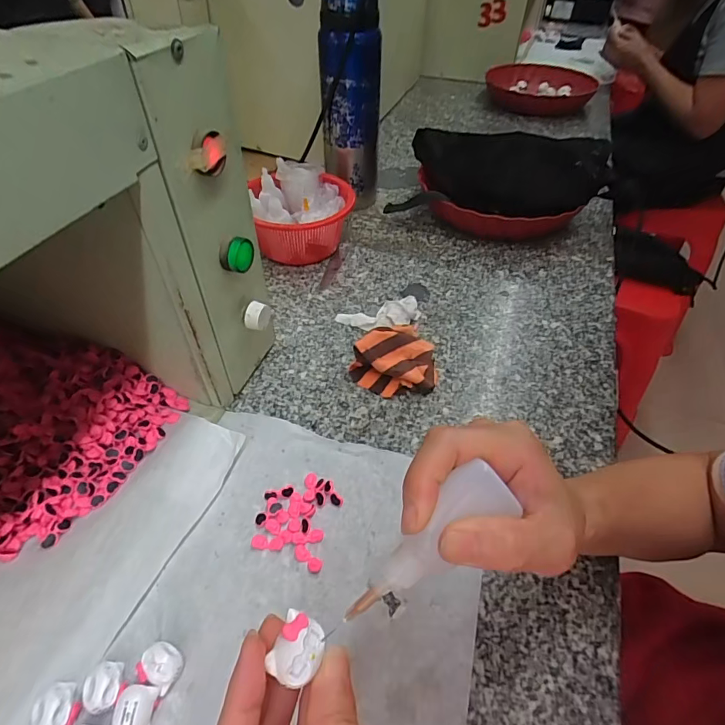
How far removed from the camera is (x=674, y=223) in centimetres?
123.2

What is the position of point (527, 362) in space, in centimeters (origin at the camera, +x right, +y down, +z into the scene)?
(17.7, 0.0, 48.7)

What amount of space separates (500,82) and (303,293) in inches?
33.29

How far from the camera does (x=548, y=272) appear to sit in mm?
600

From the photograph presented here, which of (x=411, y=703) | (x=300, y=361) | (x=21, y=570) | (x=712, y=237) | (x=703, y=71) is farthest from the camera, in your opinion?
(x=712, y=237)

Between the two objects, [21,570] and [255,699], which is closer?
[255,699]

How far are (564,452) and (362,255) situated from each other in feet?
1.184

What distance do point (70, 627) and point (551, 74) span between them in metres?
1.281

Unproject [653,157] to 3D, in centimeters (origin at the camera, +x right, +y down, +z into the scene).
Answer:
(71.4, -50.2, 111.3)

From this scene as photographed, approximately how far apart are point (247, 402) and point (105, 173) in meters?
0.247

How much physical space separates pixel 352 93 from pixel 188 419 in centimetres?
46.6

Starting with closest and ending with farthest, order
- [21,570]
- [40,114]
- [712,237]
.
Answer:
1. [40,114]
2. [21,570]
3. [712,237]

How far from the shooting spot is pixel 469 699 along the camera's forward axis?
28.4cm

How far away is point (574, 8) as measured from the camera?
5.500 ft

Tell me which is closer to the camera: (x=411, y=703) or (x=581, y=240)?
(x=411, y=703)

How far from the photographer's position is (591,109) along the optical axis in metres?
1.022

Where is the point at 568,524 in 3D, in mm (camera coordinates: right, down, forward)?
(89, 70, 197)

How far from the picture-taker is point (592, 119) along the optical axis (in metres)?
1.015

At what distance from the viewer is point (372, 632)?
1.010ft

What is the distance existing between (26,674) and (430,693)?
24.9cm

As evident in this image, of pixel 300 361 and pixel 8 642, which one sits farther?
pixel 300 361

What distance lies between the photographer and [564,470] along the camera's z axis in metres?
0.398

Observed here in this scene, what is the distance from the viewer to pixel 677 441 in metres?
1.378
